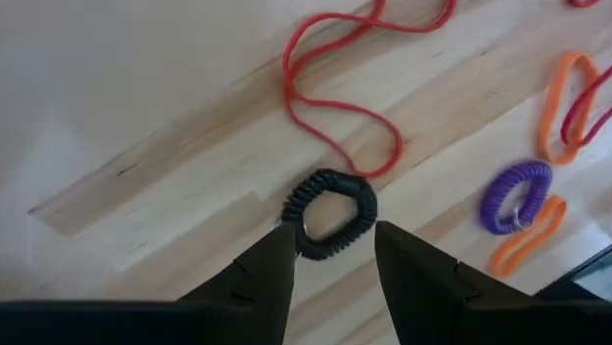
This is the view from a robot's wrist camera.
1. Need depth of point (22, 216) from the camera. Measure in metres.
Approximately 0.116 metres.
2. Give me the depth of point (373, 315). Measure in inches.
Approximately 9.0 inches.
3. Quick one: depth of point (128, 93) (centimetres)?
Approximately 10.7 centimetres.
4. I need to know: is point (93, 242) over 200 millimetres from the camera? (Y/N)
N.
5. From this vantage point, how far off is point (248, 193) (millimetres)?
Approximately 142 millimetres.
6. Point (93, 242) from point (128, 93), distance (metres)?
Approximately 0.066 metres.
